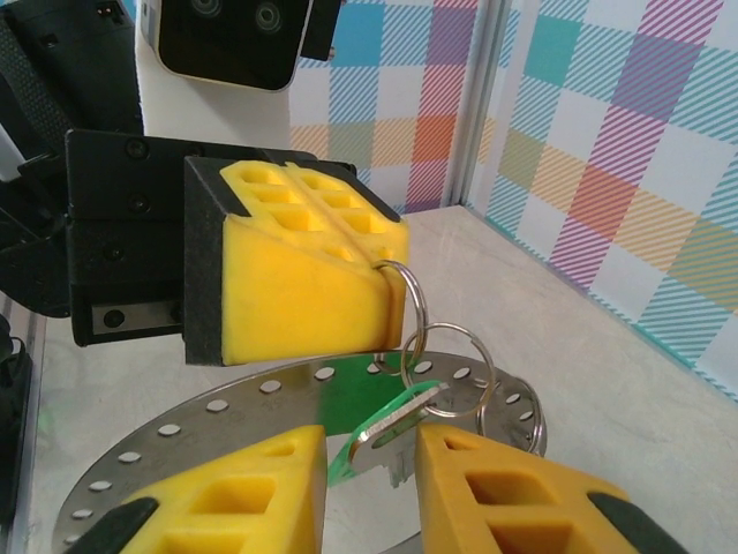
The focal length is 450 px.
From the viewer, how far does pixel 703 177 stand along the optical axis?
542mm

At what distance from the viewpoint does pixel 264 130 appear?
0.523ft

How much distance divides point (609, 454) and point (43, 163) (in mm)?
526

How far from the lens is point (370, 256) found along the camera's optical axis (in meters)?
0.099

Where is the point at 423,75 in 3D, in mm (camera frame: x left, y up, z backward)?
(-104, 349, -776)

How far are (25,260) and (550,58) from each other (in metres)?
0.740

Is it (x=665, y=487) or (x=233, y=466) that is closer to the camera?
(x=233, y=466)

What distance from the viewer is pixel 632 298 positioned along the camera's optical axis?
25.76 inches

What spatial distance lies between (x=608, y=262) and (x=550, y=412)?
29.6 centimetres

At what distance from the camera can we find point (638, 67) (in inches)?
22.99

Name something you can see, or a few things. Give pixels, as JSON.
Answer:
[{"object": "green tag", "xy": [376, 423]}, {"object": "keyring", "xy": [488, 357]}]

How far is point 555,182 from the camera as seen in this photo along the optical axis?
73.7 cm

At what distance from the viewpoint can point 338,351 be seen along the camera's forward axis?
0.309ft

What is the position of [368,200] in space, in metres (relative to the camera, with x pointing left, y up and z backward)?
(-0.001, 0.022, -0.127)

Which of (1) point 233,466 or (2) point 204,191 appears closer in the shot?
(1) point 233,466

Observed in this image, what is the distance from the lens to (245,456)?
0.076m

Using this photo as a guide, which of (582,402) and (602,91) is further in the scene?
(602,91)

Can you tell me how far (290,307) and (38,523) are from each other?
0.419 meters
